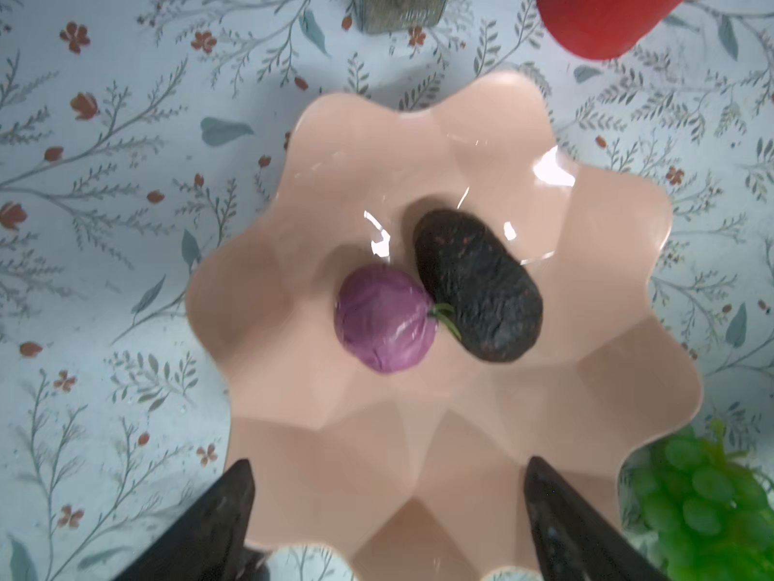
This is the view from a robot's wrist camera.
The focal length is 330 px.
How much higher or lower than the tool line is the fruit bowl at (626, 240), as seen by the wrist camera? Nudge it 30 mm up.
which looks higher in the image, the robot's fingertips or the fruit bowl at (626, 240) The fruit bowl at (626, 240) is higher in the image.
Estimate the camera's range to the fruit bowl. Depth: 181 mm.
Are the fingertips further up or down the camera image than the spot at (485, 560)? In the camera image, the fingertips appear further up.
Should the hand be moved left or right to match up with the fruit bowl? Hmm, right.
